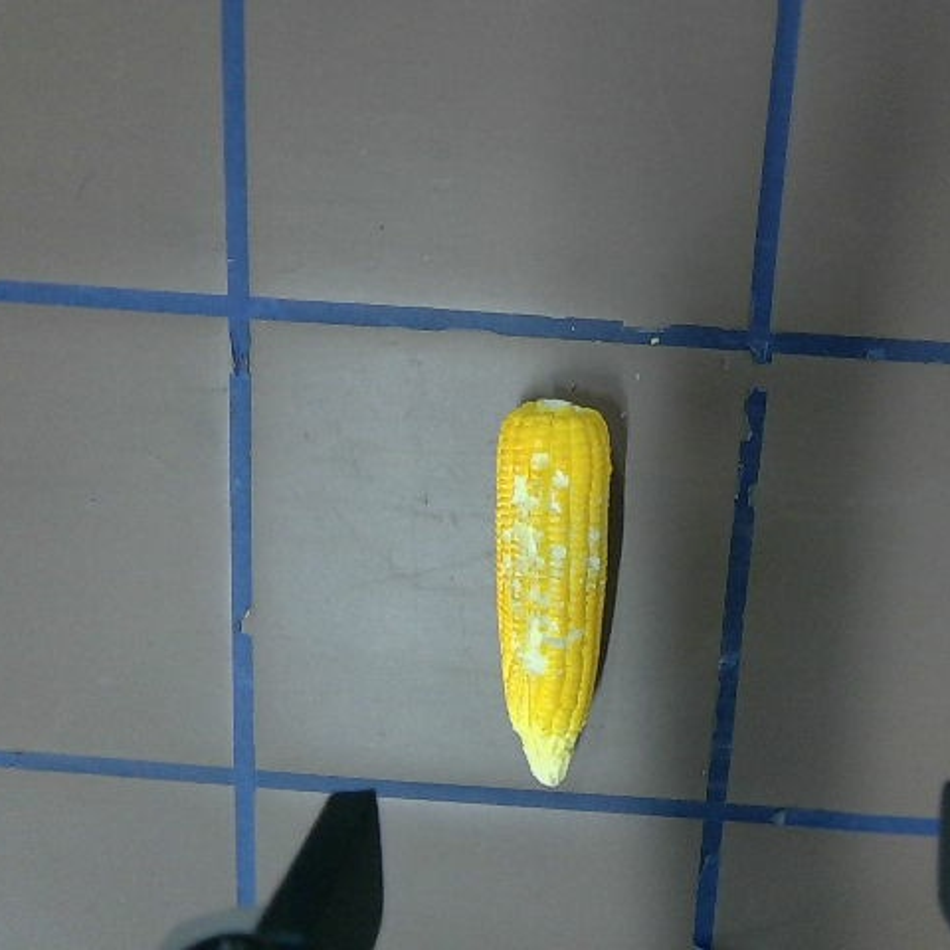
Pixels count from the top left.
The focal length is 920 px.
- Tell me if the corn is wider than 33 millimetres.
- Yes.
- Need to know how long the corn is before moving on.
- Roughly 205 millimetres.
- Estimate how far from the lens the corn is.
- Roughly 430 millimetres.
